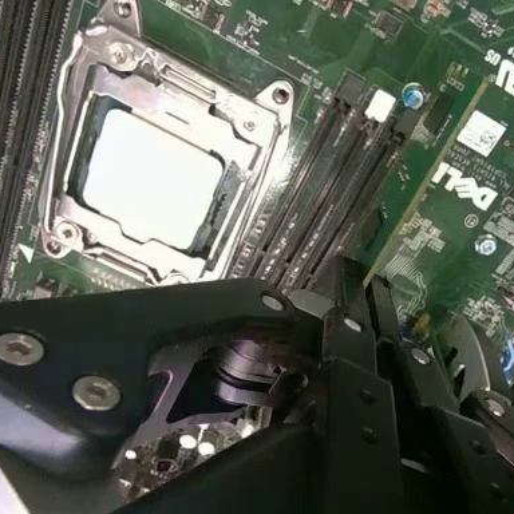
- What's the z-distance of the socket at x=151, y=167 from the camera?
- Looks like 18.6 centimeters.
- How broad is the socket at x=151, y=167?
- Looks like 7.7 centimeters.
